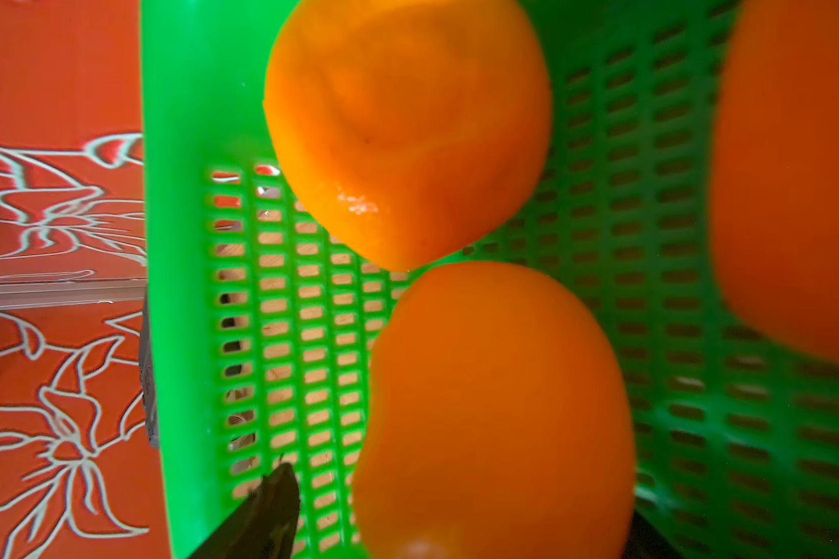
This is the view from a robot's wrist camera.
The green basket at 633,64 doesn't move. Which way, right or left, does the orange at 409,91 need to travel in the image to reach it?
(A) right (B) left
A
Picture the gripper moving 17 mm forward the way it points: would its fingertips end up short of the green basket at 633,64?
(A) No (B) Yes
B
